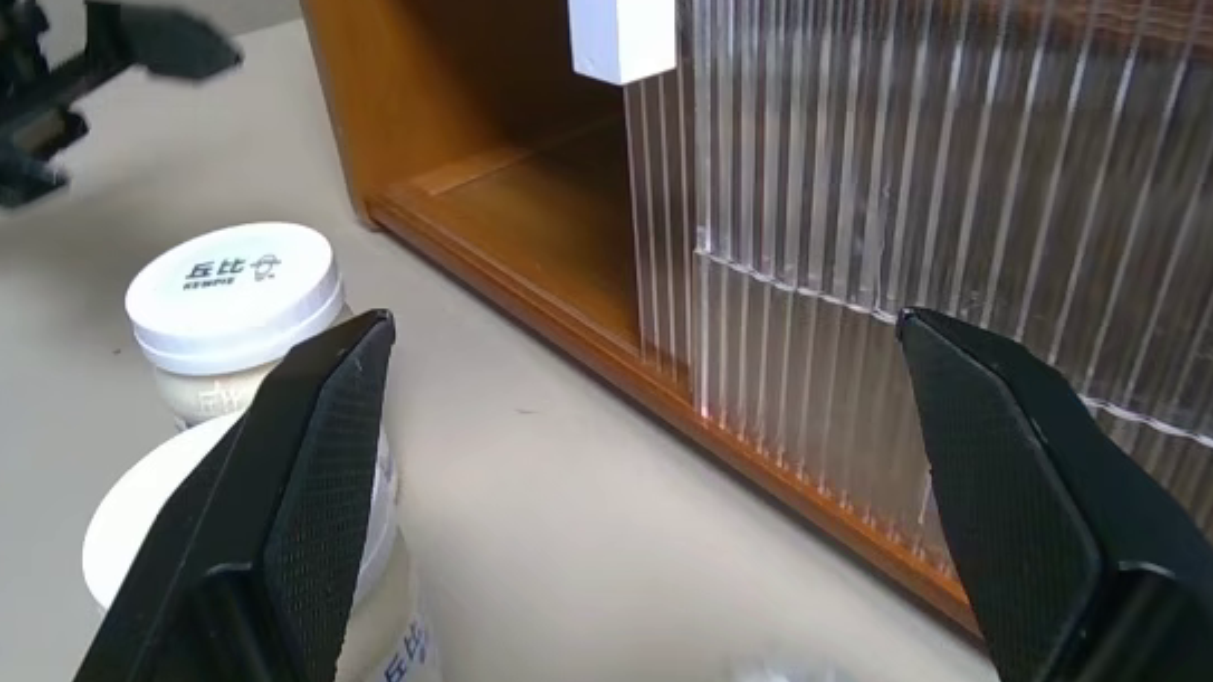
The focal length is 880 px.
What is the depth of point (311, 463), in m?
0.079
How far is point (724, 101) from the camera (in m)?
0.211
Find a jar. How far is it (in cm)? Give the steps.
Pixel: (220, 307)
Edges: (145, 355), (338, 271)
Size in pixels = √((338 − 145)² + (355 − 271)²) = 210 px
Actual size ≈ 5.0 cm
Distance from the camera = focal length × actual size ÷ size in pixels = 880 × 5.0 ÷ 210 = 21.0 cm
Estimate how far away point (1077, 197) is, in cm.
15.5
